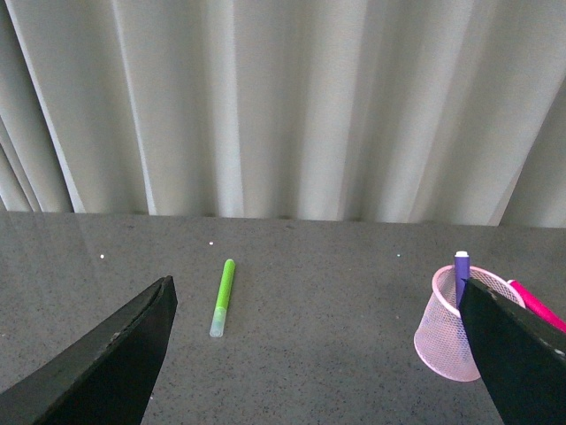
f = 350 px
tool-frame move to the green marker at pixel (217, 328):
3.5 inches left, 10.3 inches down, 9.0 inches forward.
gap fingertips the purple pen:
13.7 inches.
